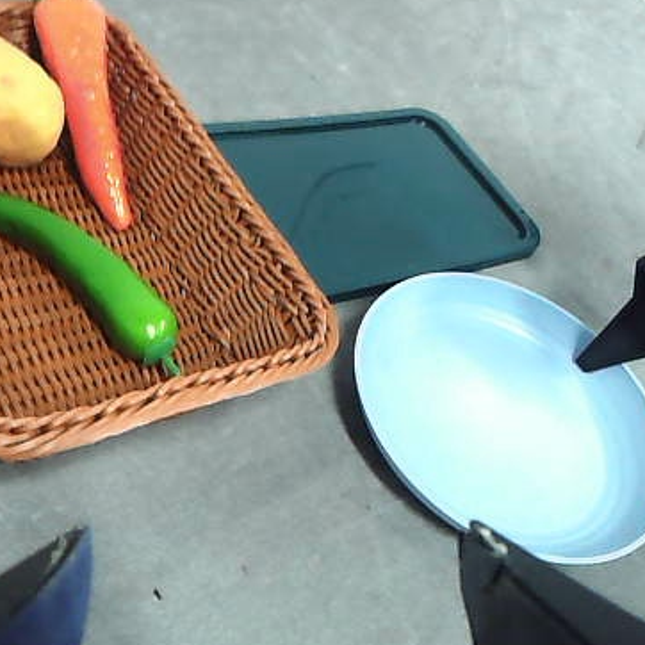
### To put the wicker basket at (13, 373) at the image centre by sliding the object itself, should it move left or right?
right

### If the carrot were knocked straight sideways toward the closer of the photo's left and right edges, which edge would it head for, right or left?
left

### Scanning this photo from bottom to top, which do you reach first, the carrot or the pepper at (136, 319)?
the pepper

